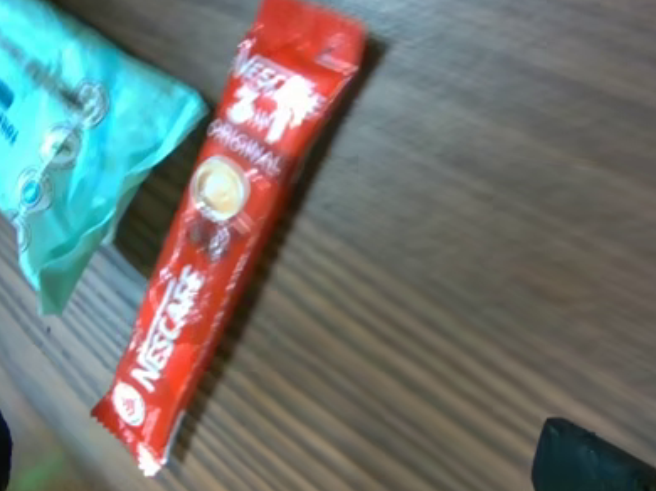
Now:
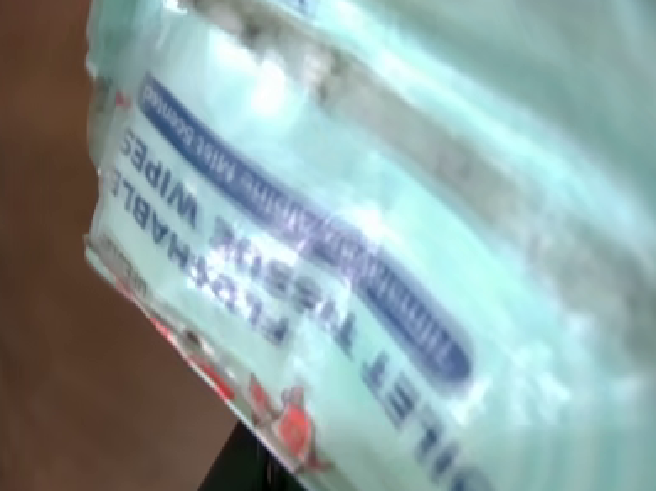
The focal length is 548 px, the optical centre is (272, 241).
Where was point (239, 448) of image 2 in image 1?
on the gripper
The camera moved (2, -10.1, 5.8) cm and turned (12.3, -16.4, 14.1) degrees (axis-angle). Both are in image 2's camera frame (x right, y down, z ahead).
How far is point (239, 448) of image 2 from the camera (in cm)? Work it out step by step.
Match in image 1: it moves with the camera, so can't triangulate
Depth ≈ 7.9 cm
